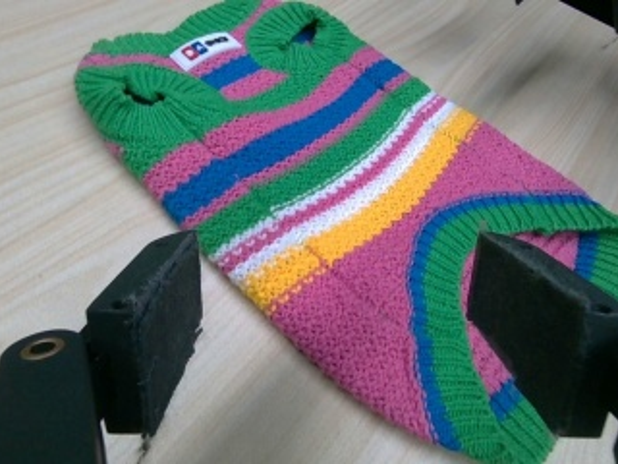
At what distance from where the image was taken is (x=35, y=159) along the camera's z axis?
17.5 cm

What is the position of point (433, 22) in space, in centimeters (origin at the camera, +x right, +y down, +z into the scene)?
(9.0, -15.1, 30.2)

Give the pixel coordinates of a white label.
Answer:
(203, 47)

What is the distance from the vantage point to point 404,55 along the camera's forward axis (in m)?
0.274

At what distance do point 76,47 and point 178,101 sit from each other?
3.32 inches

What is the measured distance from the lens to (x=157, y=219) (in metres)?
0.171

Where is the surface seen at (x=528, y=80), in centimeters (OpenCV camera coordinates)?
(14.7, -10.2, 28.4)

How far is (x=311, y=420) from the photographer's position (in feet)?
0.459

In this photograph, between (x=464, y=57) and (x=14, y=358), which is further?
(x=464, y=57)

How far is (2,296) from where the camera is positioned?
14.2cm

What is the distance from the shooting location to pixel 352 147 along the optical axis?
204 millimetres

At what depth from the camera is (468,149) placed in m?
0.219

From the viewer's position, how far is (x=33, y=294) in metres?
0.144

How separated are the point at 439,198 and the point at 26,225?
175 millimetres

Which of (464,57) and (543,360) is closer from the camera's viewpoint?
(543,360)

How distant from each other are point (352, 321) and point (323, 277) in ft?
0.066

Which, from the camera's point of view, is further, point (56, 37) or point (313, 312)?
point (56, 37)

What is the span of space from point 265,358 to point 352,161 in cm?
10.0
